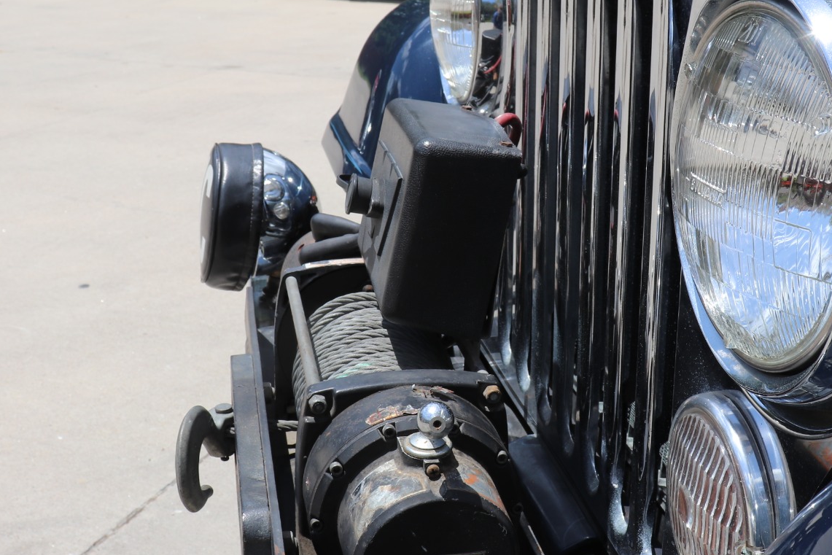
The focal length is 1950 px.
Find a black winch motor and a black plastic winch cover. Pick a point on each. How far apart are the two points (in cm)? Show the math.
Black winch motor: at (414, 507), depth ≈ 130.3 cm
Black plastic winch cover: at (437, 214), depth ≈ 142.1 cm
Difference in the image plane ≈ 19.8 cm
Depth difference = 142.1 − 130.3 = 11.8 cm
Total distance = √(difference in the image plane² + depth difference²) = √(19.8² + 11.8²) = 23.0 cm
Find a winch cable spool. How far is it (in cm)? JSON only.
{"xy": [365, 342], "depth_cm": 158.1}
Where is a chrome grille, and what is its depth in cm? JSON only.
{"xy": [619, 164], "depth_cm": 133.0}
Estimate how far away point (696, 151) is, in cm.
116.3
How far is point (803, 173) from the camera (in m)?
1.08
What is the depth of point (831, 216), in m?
1.06
